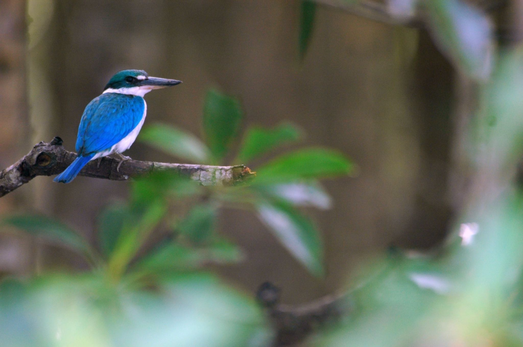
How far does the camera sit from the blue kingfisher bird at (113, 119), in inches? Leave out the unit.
32.0
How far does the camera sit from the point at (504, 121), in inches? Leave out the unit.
22.4
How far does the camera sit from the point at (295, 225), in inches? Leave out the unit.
27.8
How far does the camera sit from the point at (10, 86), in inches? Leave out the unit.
36.1
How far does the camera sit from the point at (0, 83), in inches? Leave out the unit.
36.0
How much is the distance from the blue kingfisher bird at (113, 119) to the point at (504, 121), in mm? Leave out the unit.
434
